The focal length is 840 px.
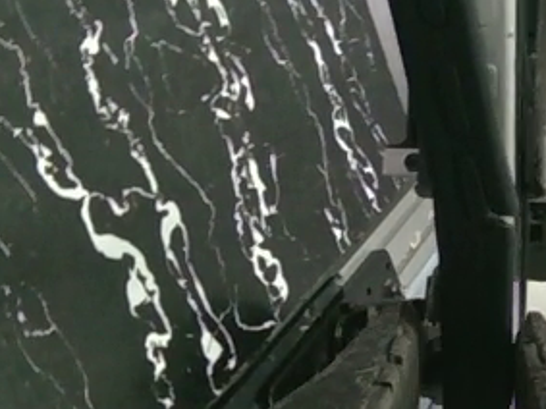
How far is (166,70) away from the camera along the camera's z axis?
0.504 m

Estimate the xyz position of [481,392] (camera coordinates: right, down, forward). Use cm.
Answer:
(3.4, 3.1, 13.4)

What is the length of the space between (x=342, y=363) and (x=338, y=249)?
0.508m

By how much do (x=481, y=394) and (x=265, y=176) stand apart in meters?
0.435

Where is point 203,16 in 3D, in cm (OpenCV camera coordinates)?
(-3.9, -11.6, 54.0)

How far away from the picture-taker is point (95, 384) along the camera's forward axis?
42.2 cm

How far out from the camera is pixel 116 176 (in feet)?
1.501

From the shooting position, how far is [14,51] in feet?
1.378

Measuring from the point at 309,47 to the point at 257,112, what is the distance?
10.0 cm

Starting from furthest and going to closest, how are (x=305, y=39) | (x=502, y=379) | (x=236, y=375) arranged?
(x=305, y=39) → (x=236, y=375) → (x=502, y=379)

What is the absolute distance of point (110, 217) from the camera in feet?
1.474

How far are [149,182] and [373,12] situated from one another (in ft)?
1.136

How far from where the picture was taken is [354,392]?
0.105 meters

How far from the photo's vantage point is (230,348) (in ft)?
1.656

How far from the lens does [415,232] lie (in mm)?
730

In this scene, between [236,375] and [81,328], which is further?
[236,375]

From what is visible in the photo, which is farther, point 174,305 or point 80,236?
point 174,305
